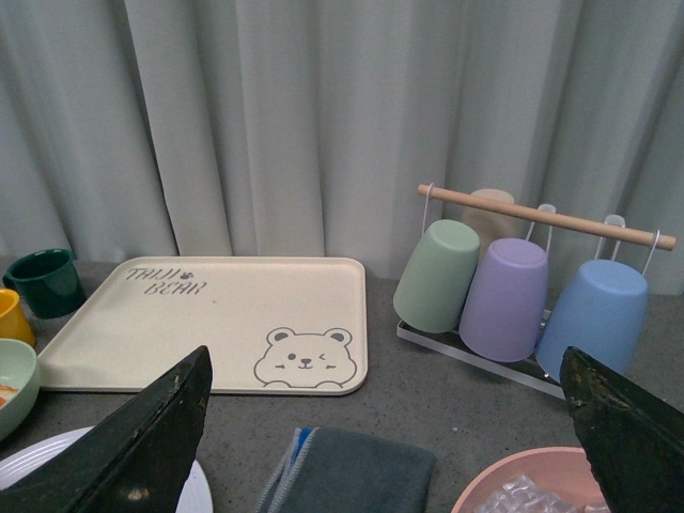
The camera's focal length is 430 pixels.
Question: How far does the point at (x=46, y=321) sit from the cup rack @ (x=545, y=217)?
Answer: 63.1 cm

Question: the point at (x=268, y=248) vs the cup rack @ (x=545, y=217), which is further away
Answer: the point at (x=268, y=248)

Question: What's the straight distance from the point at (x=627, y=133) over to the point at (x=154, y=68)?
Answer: 57.3 cm

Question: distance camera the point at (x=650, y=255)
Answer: 39.1 cm

